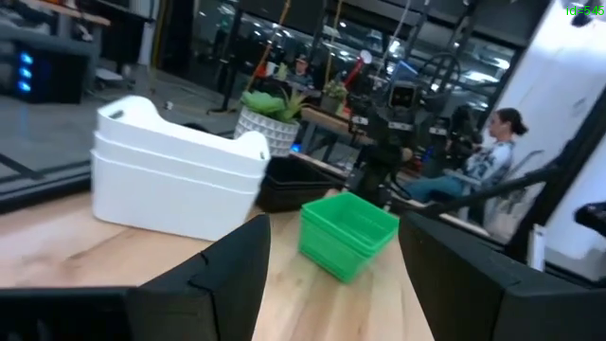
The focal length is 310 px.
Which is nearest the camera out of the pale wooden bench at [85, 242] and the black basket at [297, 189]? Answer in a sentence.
Comparing the pale wooden bench at [85, 242] and the black basket at [297, 189], the smaller distance from the camera belongs to the pale wooden bench.
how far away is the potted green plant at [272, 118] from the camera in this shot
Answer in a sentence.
The potted green plant at [272, 118] lies at roughly 0.67 m from the camera.
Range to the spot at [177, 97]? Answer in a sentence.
The distance from the camera to the spot at [177, 97] comes out to 4.55 m.
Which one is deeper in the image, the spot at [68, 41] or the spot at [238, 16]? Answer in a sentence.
Of the spot at [238, 16] and the spot at [68, 41], the more distant from the viewpoint is the spot at [238, 16].
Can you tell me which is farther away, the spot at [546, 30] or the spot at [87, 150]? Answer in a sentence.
Seen from the camera, of the spot at [546, 30] and the spot at [87, 150] the further one is the spot at [546, 30].
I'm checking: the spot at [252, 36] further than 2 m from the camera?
Yes
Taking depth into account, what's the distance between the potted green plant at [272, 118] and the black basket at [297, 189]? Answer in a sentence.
In the real scene, the potted green plant at [272, 118] and the black basket at [297, 189] are separated by 0.21 m, point to point.
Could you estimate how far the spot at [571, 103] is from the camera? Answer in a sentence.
The camera is separated from the spot at [571, 103] by 3.31 m.
